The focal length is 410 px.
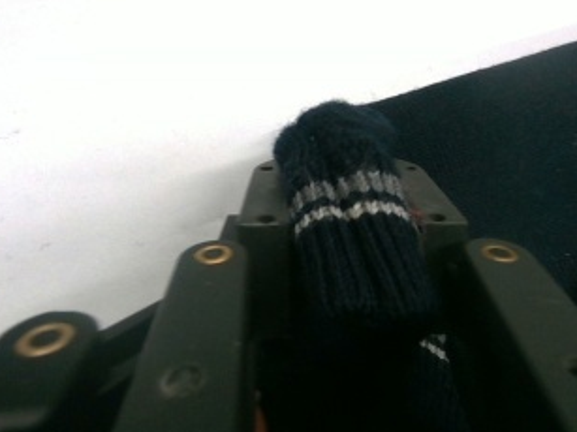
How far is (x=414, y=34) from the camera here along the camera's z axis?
6.04 inches

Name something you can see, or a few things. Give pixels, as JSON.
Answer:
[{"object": "striped ribbed cuff", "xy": [352, 228]}]

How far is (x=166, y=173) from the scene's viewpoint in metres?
0.128

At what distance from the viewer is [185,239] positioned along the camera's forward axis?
12.6cm

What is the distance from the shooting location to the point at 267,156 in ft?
0.442

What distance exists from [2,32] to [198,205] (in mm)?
79

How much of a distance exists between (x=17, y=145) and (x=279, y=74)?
0.082 metres

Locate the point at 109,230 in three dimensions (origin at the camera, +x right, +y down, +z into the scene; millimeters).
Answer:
(-52, 4, 122)

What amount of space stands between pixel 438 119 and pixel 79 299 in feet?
0.422

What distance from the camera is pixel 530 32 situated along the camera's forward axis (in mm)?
163

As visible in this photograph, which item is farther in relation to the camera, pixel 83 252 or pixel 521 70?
pixel 521 70

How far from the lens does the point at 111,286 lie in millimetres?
120

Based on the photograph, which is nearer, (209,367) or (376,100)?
(209,367)

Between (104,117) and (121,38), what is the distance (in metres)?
0.028

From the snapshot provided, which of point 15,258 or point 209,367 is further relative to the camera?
point 15,258

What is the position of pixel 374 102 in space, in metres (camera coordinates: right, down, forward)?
(0.031, -0.040, 0.143)

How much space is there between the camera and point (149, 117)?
0.429ft

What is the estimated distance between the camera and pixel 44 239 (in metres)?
0.119
